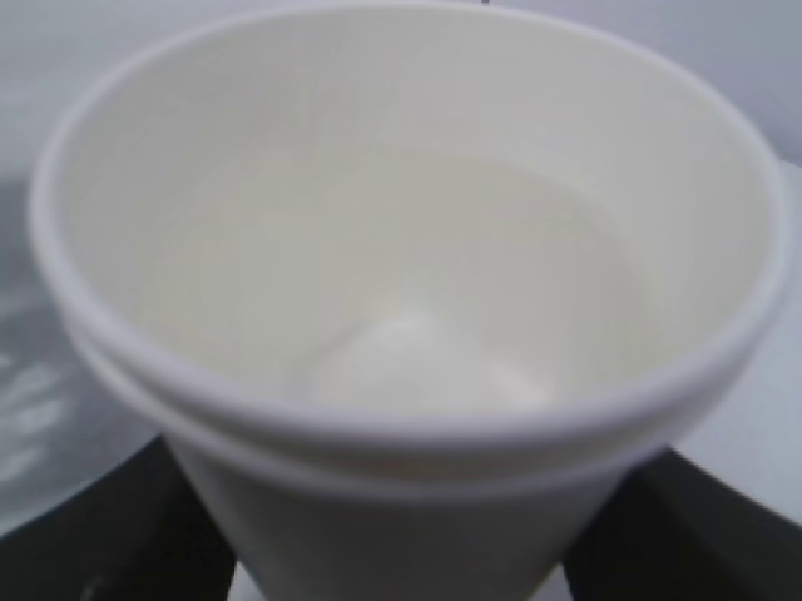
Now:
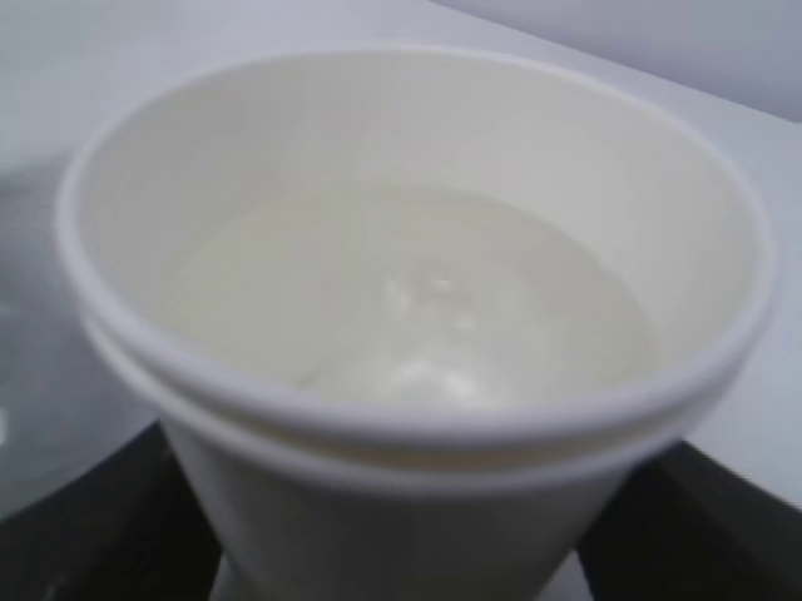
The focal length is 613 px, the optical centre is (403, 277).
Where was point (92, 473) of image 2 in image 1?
on the gripper
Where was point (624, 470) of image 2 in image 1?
on the gripper
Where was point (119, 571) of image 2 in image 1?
on the gripper
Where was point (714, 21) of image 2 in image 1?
out of view
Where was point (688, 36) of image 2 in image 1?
[781, 110]
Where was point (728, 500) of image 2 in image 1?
on the gripper
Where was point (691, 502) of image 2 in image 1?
on the gripper
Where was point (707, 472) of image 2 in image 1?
on the gripper
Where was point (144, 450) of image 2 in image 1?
on the gripper
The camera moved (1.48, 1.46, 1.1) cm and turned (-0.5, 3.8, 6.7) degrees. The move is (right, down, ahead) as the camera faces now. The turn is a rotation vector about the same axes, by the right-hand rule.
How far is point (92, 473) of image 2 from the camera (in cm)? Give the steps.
Same point in image 1: it moves with the camera, so can't triangulate
Depth by eye ≈ 8.1 cm
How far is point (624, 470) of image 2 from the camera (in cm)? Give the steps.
Same point in image 1: it moves with the camera, so can't triangulate
Depth by eye ≈ 9.0 cm
